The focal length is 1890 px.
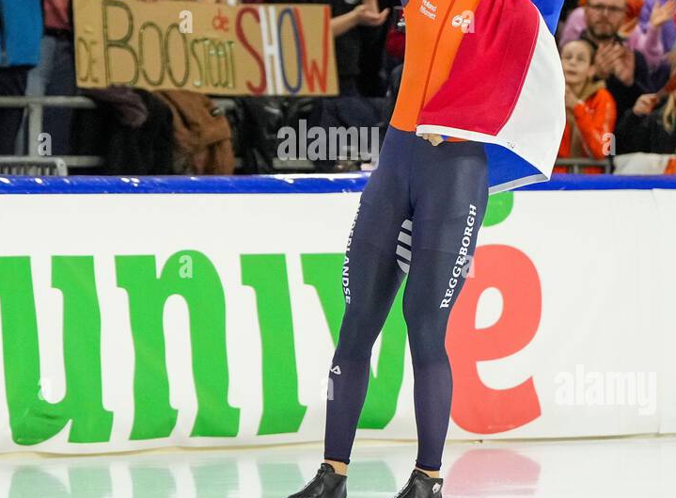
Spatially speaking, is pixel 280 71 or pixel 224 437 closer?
pixel 224 437

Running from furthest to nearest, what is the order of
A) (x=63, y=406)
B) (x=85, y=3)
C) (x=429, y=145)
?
(x=85, y=3) > (x=63, y=406) > (x=429, y=145)

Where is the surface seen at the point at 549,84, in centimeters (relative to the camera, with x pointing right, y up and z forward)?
(75, 58, 670)

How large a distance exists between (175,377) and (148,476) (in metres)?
0.95

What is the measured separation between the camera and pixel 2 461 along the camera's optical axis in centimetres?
859

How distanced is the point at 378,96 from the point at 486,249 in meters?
2.60

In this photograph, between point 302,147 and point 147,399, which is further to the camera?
point 302,147

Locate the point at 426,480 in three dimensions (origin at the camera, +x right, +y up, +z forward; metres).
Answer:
(0.30, -0.79, 6.51)

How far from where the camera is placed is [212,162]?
10.8 m

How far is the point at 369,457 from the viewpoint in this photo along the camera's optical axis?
8.82 meters

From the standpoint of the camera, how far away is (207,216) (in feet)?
29.8

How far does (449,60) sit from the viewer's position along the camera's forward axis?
6563mm

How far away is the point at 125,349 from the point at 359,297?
8.43ft

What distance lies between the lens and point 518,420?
31.3 feet

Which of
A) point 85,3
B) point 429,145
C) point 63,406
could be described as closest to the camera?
point 429,145

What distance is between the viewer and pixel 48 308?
8.72m

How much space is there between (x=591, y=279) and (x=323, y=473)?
11.2ft

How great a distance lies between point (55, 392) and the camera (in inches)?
342

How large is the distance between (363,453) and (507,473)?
3.18 feet

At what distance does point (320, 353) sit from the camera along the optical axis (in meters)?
9.22

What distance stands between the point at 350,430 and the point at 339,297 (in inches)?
106

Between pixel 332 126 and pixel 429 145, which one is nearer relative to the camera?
pixel 429 145

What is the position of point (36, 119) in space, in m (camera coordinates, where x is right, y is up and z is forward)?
(-1.69, 0.73, 10.57)
